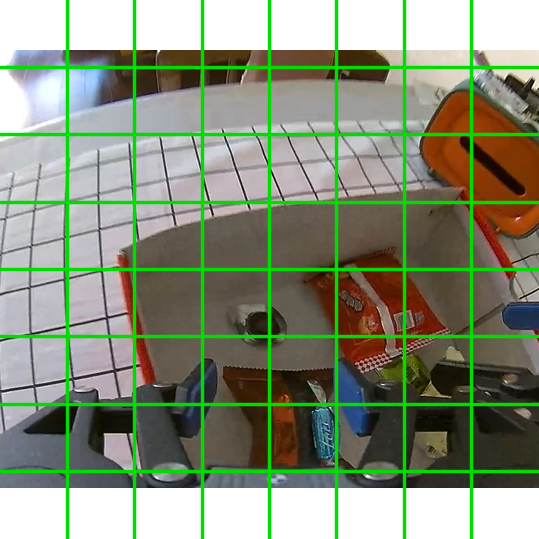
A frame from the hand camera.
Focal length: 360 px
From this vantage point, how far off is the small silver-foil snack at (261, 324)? about 29.0cm
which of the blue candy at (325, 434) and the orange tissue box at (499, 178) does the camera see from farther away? the orange tissue box
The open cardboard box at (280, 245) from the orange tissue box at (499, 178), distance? about 29.1cm
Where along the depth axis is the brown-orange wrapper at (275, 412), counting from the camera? about 21.2cm
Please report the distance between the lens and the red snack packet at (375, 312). about 27.0cm
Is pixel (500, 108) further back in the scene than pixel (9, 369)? yes
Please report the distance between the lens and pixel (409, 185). about 41.6cm
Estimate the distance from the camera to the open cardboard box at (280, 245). about 25.9cm
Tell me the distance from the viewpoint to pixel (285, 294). about 31.3cm
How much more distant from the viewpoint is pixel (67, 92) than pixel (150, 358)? about 147.4cm
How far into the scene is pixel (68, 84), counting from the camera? about 168.3cm
